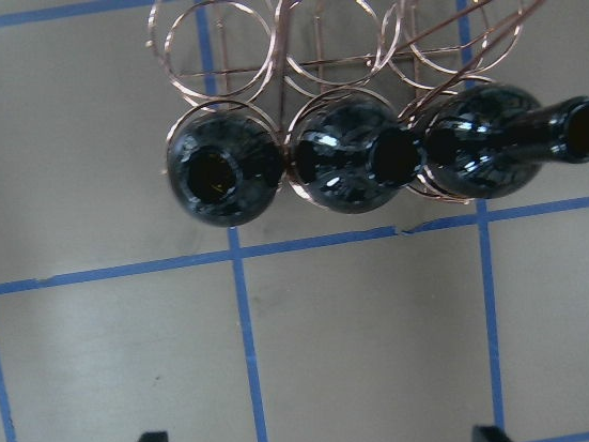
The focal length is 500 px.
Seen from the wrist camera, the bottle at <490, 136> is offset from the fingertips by 11cm to the right.
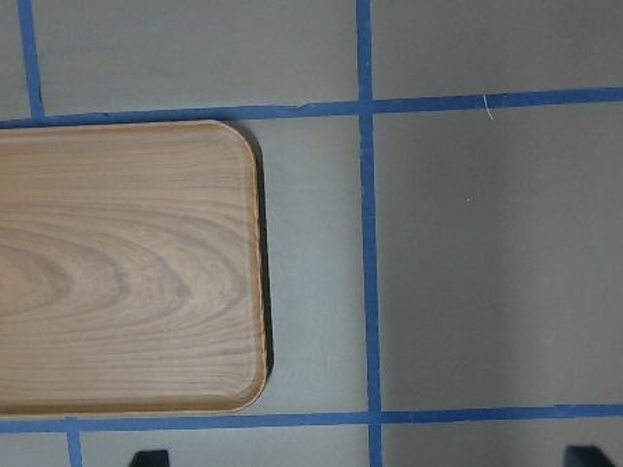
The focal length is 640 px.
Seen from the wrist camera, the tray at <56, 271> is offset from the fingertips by 21cm to the left.
